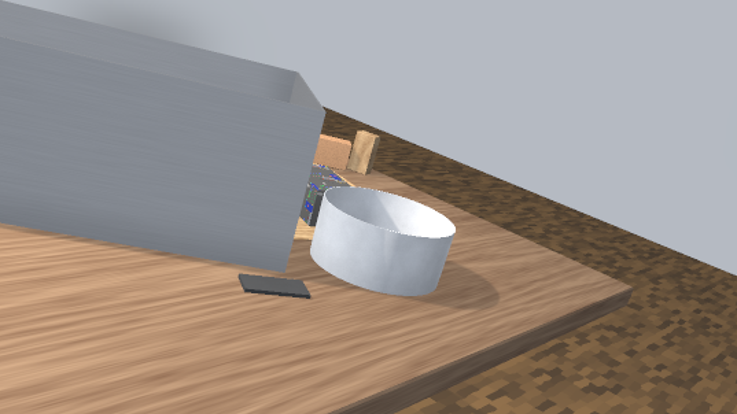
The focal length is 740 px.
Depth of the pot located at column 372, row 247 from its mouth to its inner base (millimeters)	57
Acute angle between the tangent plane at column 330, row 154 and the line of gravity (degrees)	0
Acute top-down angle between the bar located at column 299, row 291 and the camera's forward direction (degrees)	65
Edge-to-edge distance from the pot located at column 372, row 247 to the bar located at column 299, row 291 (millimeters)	50
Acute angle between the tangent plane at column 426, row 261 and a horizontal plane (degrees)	89
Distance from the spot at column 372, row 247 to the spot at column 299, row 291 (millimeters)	89
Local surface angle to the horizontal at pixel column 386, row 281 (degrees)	89
